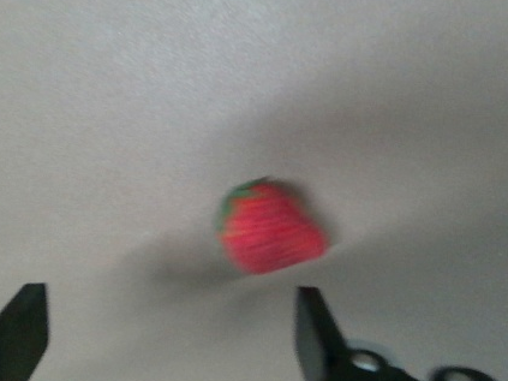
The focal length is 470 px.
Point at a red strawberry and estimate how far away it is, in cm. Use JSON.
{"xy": [268, 236], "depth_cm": 17.5}
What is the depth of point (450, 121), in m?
0.165
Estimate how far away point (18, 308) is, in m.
0.132
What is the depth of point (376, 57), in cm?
16.8
